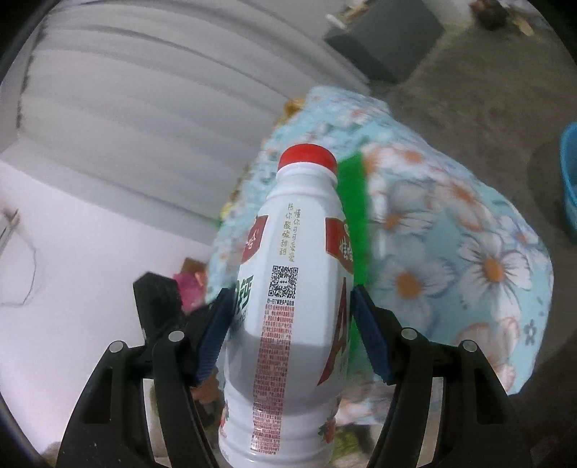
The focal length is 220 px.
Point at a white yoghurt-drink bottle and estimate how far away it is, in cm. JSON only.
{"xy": [289, 306], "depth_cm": 9.1}
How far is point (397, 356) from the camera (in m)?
0.069
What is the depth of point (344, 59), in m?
0.929
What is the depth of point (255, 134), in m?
1.158
